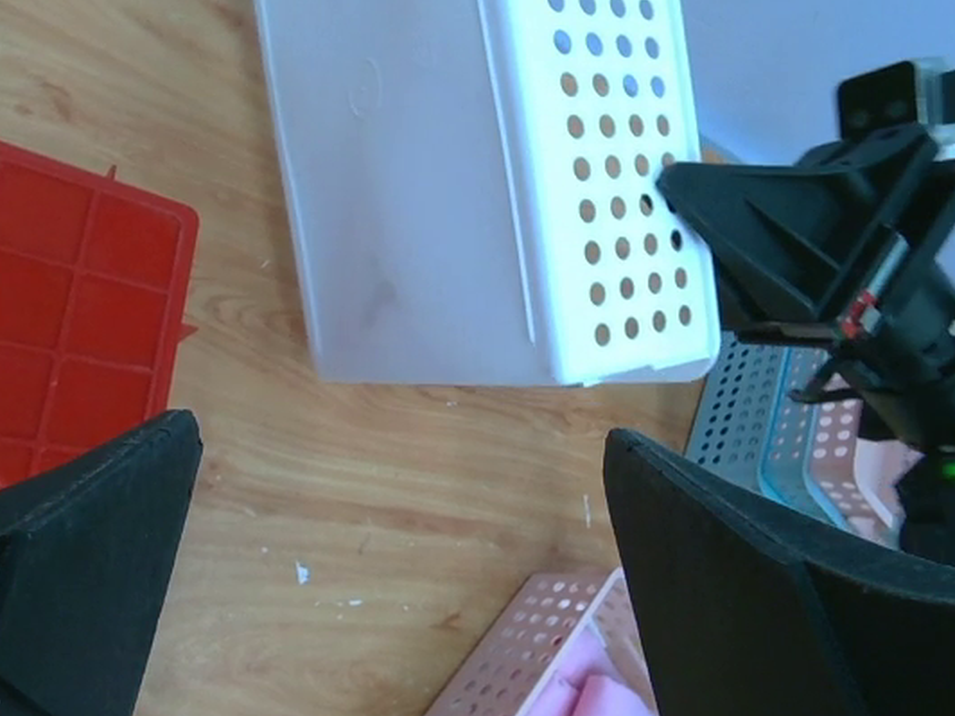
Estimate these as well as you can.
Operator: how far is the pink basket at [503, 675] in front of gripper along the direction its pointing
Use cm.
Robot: 4.3
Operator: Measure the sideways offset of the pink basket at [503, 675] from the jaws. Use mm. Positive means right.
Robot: 63
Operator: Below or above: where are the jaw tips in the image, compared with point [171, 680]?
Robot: above
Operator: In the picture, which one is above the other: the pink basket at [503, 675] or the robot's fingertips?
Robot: the robot's fingertips
